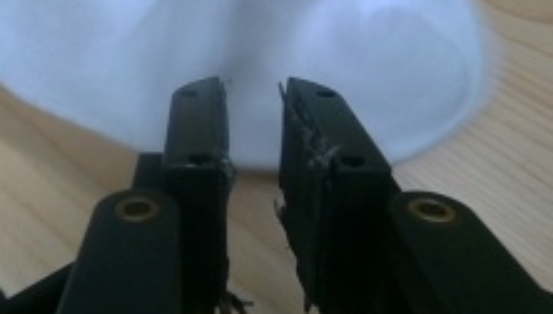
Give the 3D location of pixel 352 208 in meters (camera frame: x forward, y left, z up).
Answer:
(0.078, -0.010, -0.007)

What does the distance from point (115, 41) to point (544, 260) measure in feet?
0.416

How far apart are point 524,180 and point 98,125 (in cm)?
11.7

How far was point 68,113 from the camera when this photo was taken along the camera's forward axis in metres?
0.133

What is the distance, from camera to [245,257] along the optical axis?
5.49 inches

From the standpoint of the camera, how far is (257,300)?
13.8 centimetres

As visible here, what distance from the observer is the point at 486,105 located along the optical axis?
0.165m

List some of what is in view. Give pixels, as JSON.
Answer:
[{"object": "white sock", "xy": [195, 1]}]

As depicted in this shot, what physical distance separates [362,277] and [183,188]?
0.029 m

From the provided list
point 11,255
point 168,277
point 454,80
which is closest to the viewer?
point 168,277

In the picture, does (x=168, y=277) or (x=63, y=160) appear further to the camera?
(x=63, y=160)

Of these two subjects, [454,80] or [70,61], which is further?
[454,80]

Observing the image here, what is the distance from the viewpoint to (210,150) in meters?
0.080

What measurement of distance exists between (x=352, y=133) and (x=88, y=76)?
0.238 feet

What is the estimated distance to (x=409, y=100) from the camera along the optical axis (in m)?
0.145

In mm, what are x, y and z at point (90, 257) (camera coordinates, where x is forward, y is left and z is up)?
(62, 22, -12)

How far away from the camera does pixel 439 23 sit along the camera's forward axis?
5.97 inches

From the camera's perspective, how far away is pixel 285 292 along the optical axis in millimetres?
140
